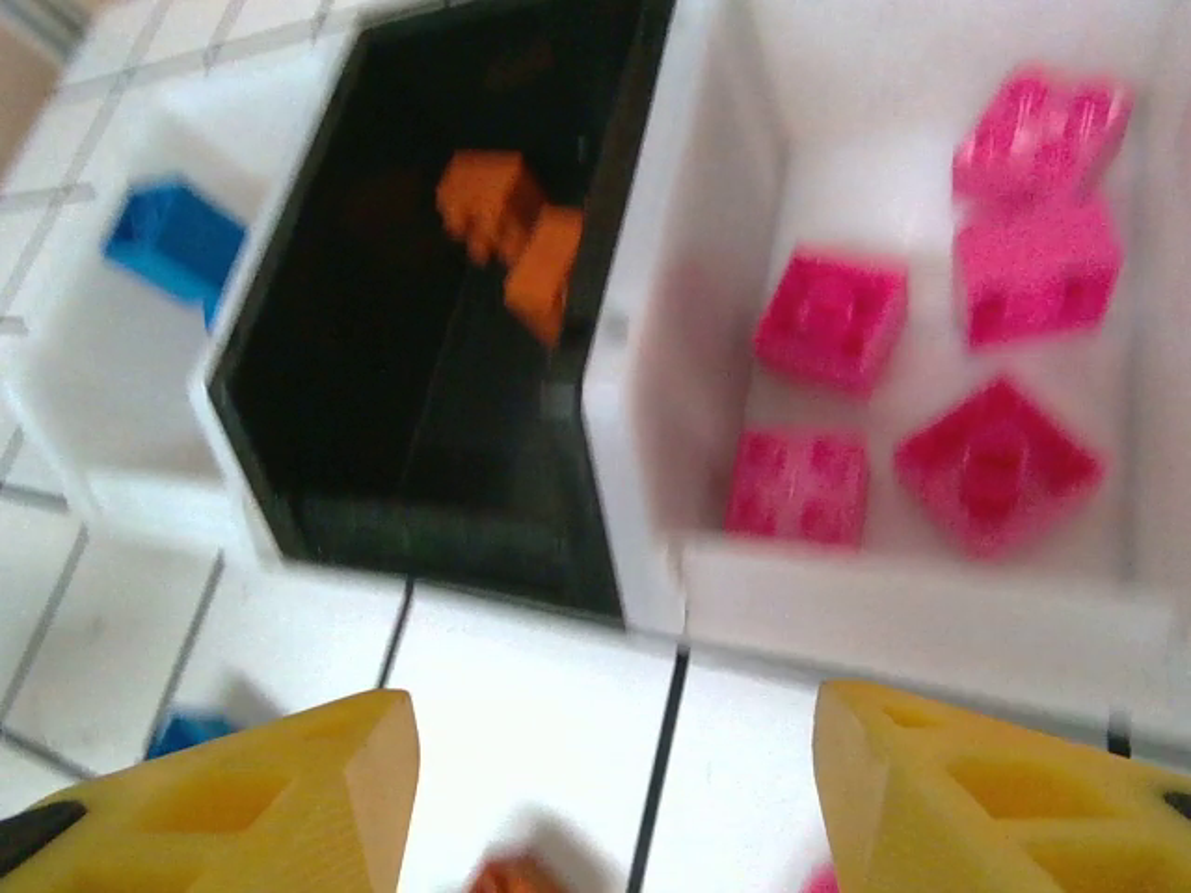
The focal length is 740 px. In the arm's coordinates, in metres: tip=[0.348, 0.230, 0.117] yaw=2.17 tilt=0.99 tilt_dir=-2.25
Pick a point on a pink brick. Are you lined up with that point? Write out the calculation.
Pink brick: pixel (832, 320)
Spot straight below the gripper: (788, 767)
Gap right in the image ~ 0.031 m
Gap up in the image ~ 0.104 m
Image right, in the arm's axes = (cos(yaw), sin(yaw)) = (cos(2.17), sin(2.17)) = (-0.564, 0.826)
Image up, in the arm's axes = (-sin(yaw), cos(yaw)) = (-0.826, -0.564)
Move = gap right * image right + gap up * image up = 0.031 * (-0.564, 0.826) + 0.104 * (-0.826, -0.564) = (-0.103, -0.033) m
Target = tip + move = (0.348, 0.230) + (-0.103, -0.033) = (0.245, 0.197) m
Distance to move = sqrt((-0.103)**2 + (-0.033)**2) = 0.108 m
Lined up (within 0.02 m)? 0.108 >= 0.02, so no
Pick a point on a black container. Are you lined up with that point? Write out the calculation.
Black container: pixel (402, 426)
Spot straight below the gripper: (788, 767)
Gap right in the image ~ -0.118 m
Gap up in the image ~ 0.116 m
Image right, in the arm's axes = (cos(yaw), sin(yaw)) = (cos(2.17), sin(2.17)) = (-0.564, 0.826)
Image up, in the arm's axes = (-sin(yaw), cos(yaw)) = (-0.826, -0.564)
Move = gap right * image right + gap up * image up = -0.118 * (-0.564, 0.826) + 0.116 * (-0.826, -0.564) = (-0.029, -0.163) m
Target = tip + move = (0.348, 0.230) + (-0.029, -0.163) = (0.319, 0.067) m
Distance to move = sqrt((-0.029)**2 + (-0.163)**2) = 0.166 m
Lined up (within 0.02 m)? 0.166 >= 0.02, so no
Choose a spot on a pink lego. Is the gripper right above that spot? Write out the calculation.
Pink lego: pixel (994, 473)
Spot straight below the gripper: (788, 767)
Gap right in the image ~ 0.059 m
Gap up in the image ~ 0.056 m
Image right, in the arm's axes = (cos(yaw), sin(yaw)) = (cos(2.17), sin(2.17)) = (-0.564, 0.826)
Image up, in the arm's axes = (-sin(yaw), cos(yaw)) = (-0.826, -0.564)
Move = gap right * image right + gap up * image up = 0.059 * (-0.564, 0.826) + 0.056 * (-0.826, -0.564) = (-0.080, 0.017) m
Target = tip + move = (0.348, 0.230) + (-0.080, 0.017) = (0.268, 0.247) m
Distance to move = sqrt((-0.080)**2 + 0.017**2) = 0.082 m
Lined up (within 0.02 m)? 0.082 >= 0.02, so no
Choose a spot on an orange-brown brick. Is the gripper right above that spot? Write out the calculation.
Orange-brown brick: pixel (535, 287)
Spot straight below the gripper: (788, 767)
Gap right in the image ~ -0.053 m
Gap up in the image ~ 0.138 m
Image right, in the arm's axes = (cos(yaw), sin(yaw)) = (cos(2.17), sin(2.17)) = (-0.564, 0.826)
Image up, in the arm's axes = (-sin(yaw), cos(yaw)) = (-0.826, -0.564)
Move = gap right * image right + gap up * image up = -0.053 * (-0.564, 0.826) + 0.138 * (-0.826, -0.564) = (-0.084, -0.122) m
Target = tip + move = (0.348, 0.230) + (-0.084, -0.122) = (0.264, 0.108) m
Distance to move = sqrt((-0.084)**2 + (-0.122)**2) = 0.148 m
Lined up (within 0.02 m)? 0.148 >= 0.02, so no
